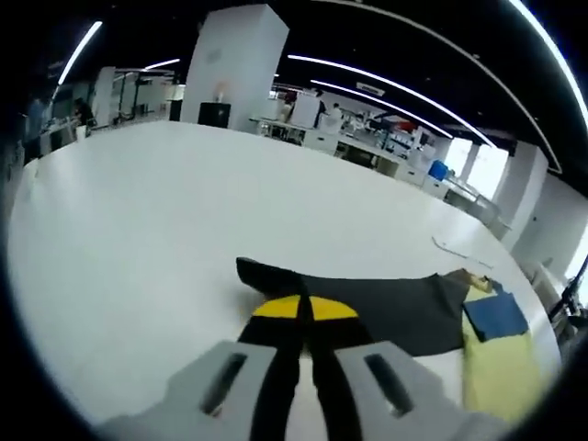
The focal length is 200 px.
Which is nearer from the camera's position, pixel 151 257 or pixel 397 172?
pixel 151 257

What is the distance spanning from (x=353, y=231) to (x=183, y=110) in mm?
2998

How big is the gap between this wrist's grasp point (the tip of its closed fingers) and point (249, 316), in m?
0.076

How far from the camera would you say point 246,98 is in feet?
7.292

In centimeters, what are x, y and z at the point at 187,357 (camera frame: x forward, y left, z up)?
(10.6, 9.4, -11.7)

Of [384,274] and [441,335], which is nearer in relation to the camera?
[441,335]

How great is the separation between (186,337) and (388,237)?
1.230 feet

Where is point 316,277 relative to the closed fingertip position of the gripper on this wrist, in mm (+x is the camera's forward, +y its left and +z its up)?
(106, -20, -25)

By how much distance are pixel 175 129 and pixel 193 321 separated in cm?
108.6

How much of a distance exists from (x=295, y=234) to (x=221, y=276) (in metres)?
0.136

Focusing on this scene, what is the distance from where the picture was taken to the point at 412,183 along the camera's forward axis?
7.091ft

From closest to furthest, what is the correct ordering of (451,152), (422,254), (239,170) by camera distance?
(422,254)
(239,170)
(451,152)

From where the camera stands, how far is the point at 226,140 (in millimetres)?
755

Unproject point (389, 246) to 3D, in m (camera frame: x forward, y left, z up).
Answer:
(0.337, -0.164, -0.058)

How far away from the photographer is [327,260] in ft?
0.866

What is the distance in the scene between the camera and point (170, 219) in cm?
24.4

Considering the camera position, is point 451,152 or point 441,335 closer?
point 441,335

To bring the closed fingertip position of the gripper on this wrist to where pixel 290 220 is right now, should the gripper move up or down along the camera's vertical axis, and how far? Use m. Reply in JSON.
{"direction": "up", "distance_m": 0.043}

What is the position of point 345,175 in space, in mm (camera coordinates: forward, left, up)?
(691, -160, 147)

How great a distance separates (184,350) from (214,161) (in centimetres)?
49.0

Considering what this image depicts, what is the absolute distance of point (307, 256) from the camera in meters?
0.261

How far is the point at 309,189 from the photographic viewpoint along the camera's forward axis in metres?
0.471

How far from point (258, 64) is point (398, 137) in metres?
5.097

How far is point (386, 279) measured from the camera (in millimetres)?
253

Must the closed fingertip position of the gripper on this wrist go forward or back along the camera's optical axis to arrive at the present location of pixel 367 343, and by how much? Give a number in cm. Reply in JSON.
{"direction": "back", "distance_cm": 6.2}

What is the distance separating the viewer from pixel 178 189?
31.8 centimetres

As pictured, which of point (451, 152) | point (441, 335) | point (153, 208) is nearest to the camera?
point (441, 335)
